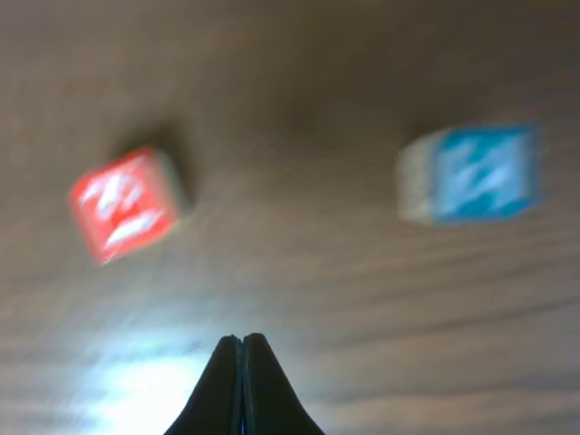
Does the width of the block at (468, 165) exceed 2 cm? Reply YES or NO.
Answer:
YES
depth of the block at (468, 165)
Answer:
~13.2 cm
